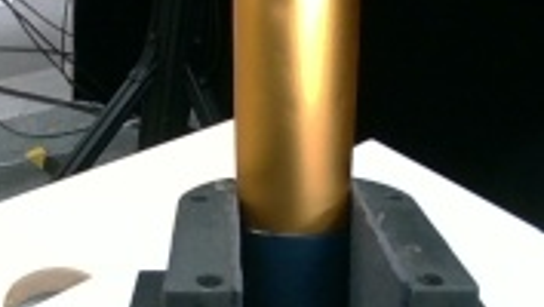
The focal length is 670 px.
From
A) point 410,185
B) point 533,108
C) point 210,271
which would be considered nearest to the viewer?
point 210,271

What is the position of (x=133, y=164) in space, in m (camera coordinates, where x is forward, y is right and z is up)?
(0.438, -0.092, -0.007)

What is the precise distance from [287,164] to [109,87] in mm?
1538

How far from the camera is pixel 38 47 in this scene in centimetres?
204.1

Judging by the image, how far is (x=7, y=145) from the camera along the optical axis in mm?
1590

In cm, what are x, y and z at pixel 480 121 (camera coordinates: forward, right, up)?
(89.3, 27.2, 4.1)

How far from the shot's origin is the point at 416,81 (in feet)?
3.12

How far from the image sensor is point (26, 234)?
0.36 m

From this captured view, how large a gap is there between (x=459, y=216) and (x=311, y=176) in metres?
0.34

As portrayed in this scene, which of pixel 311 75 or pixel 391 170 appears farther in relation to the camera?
pixel 391 170

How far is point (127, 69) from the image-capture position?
1.53 metres

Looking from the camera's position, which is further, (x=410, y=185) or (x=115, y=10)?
(x=115, y=10)

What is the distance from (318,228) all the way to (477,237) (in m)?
0.33

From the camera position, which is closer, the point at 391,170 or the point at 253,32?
the point at 253,32

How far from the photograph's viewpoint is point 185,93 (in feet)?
4.68

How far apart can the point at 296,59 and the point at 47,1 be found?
188.6cm

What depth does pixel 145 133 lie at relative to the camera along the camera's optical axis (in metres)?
1.47

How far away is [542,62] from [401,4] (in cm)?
21.2

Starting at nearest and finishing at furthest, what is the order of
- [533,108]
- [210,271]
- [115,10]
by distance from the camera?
[210,271], [533,108], [115,10]

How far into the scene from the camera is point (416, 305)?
0.237 feet

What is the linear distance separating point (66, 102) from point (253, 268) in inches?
70.10

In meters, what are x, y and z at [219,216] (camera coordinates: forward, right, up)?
(0.092, -0.007, -0.009)

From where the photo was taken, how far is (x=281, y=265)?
0.09m
